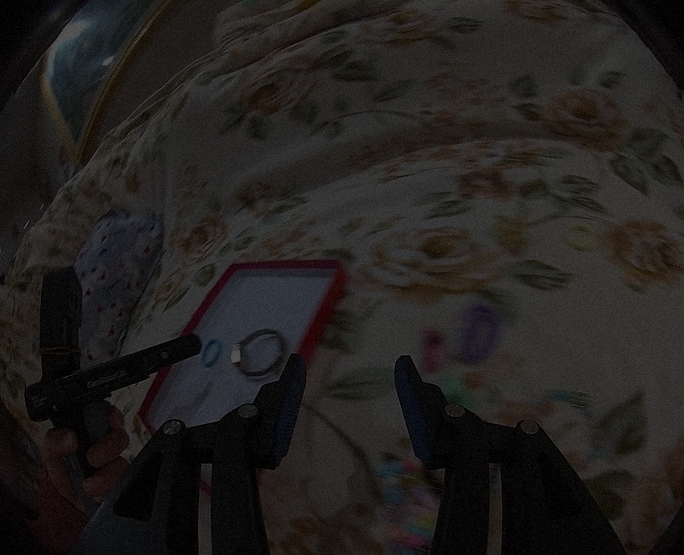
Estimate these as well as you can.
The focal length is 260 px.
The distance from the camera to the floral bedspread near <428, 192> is 345 mm.
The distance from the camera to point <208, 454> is 63 mm.
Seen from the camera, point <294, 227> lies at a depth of 432 mm.
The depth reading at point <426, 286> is 252 mm.
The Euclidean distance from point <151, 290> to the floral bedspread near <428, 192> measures 755 mm.
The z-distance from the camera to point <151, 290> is 619 mm.
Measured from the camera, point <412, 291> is 254 mm away.
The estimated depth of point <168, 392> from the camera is 293 mm.
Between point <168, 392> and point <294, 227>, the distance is 332 mm.
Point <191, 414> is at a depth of 256 mm.
